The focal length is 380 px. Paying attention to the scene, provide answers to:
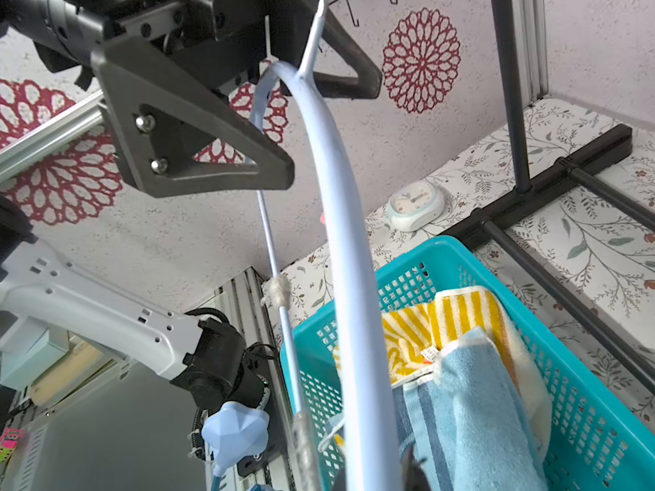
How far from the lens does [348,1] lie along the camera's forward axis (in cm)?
66.9

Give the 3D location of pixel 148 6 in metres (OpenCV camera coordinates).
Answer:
(-0.071, -0.090, 0.176)

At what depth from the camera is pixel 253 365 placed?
635 mm

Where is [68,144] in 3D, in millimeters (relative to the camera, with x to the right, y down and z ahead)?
(-390, -141, 668)

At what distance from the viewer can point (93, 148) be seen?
679 mm

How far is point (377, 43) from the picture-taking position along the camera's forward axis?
71.3cm

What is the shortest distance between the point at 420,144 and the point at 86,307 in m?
0.656

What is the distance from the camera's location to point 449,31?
0.732 metres

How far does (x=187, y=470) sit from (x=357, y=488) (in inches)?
23.85

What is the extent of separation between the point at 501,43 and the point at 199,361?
507mm

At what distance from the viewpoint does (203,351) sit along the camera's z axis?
1.603 feet

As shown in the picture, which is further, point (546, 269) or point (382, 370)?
point (546, 269)

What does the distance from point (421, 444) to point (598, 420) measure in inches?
6.26

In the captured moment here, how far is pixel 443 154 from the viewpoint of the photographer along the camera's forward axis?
85.2 cm

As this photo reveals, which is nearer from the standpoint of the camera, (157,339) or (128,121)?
(128,121)

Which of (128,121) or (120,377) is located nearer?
(128,121)

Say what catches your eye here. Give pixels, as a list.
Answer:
- pale blue hanger (347, 248)

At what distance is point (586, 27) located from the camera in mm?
648
